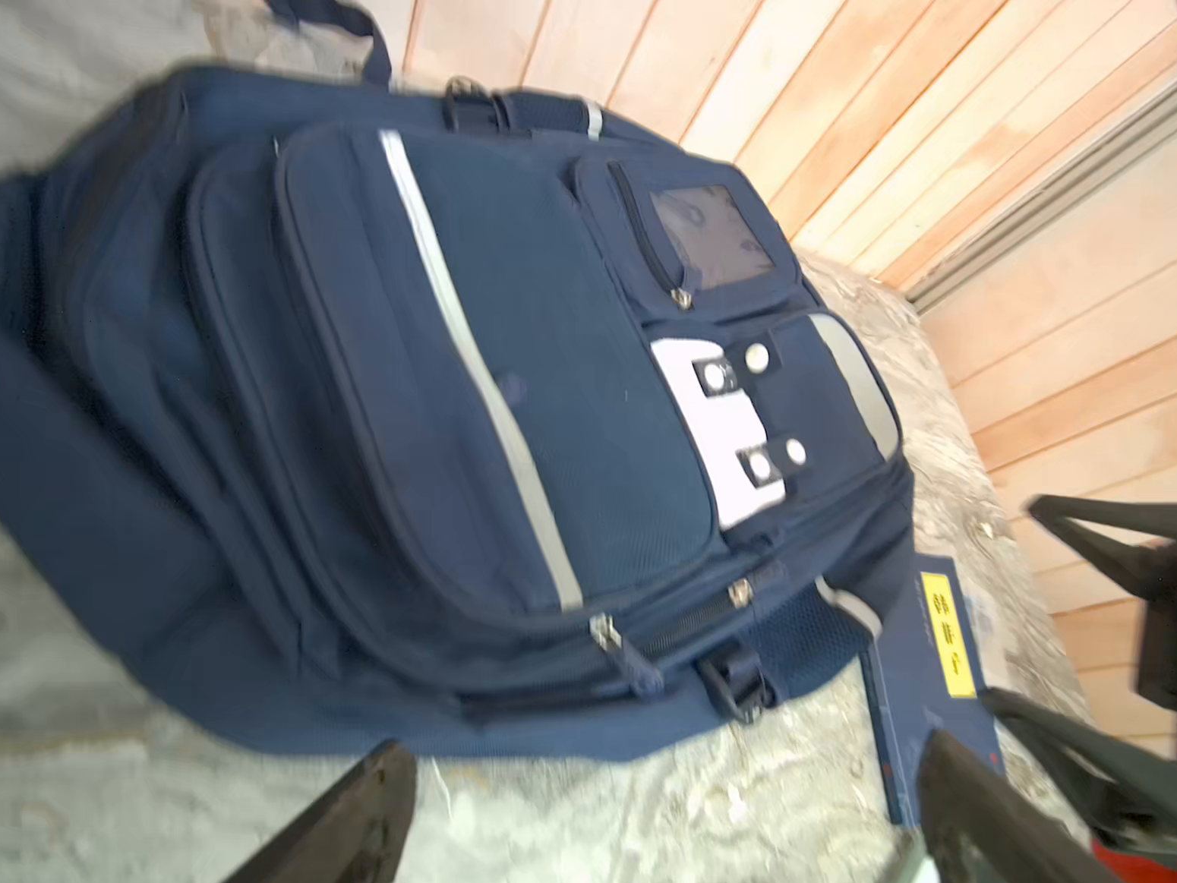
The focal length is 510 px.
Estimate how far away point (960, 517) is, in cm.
55.6
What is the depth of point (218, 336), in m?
0.171
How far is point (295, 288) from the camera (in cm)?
19.0
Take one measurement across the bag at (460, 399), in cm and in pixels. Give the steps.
Actual size ≈ 43.4 cm
Opposite edges: (93, 636), (762, 205)
Size in pixels = √((762 − 93)² + (636 − 205)²) = 796 px
